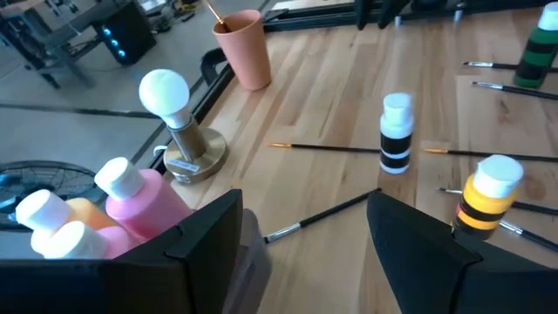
Query: If the box drawn around the green bottle at (x=541, y=48) is expanded until it covers the tiny white-capped bottle at (x=396, y=119) too, which vertical edge of the box stays where it was, the left or right one?
Result: Right
Query: As the camera sees it, are both 'the gripper isn't left of the green bottle at (x=541, y=48)' and 'the green bottle at (x=541, y=48) isn't right of the gripper' true?
Result: No
Query: To place a caption next to the tiny white-capped bottle at (x=396, y=119) inside the gap between the tiny white-capped bottle at (x=396, y=119) and the gripper, should it sit to the right or left of the tiny white-capped bottle at (x=396, y=119)?
Result: Left
